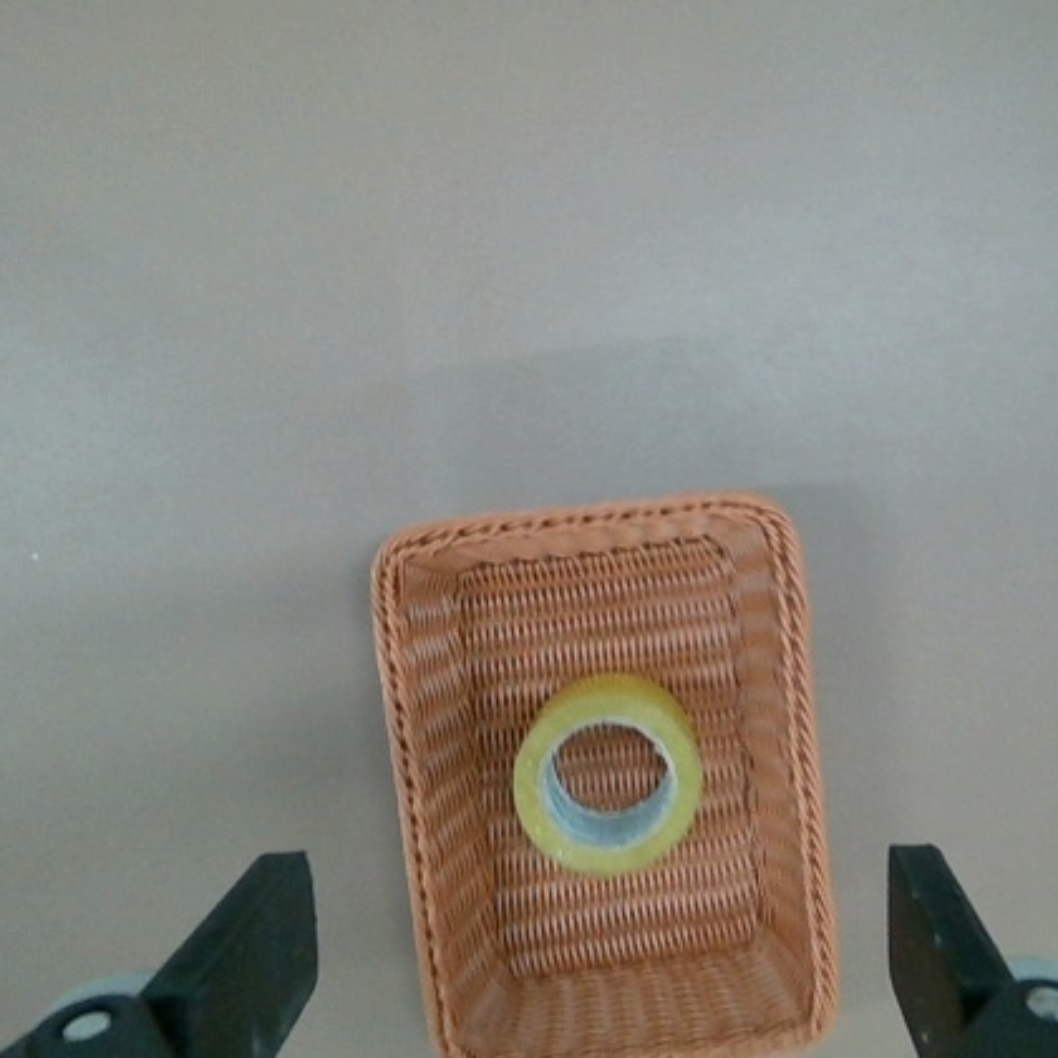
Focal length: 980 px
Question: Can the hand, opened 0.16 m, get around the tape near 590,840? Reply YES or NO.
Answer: YES

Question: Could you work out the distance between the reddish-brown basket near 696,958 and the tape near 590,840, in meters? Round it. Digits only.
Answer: 0.12

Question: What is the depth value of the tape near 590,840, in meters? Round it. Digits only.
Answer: 0.58

